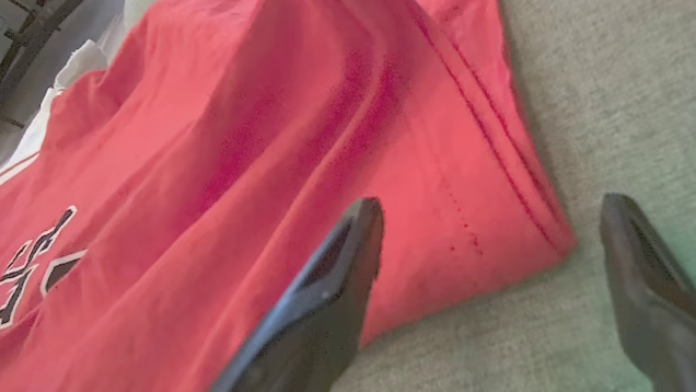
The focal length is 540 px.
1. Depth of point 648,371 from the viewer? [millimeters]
74 mm.
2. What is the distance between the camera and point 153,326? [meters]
0.164 m.
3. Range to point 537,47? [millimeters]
130 mm.
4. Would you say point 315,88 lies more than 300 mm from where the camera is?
No.
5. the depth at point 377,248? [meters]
0.103 m.
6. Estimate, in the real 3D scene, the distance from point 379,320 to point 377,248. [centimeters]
2.9 cm.
